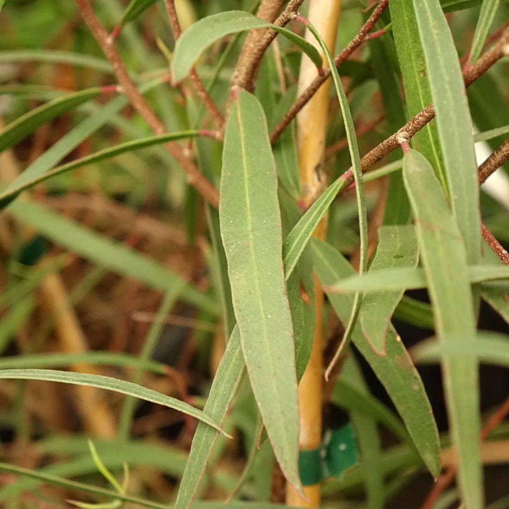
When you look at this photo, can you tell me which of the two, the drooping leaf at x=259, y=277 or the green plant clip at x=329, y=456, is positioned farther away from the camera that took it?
The green plant clip.
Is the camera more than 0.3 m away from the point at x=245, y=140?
No.
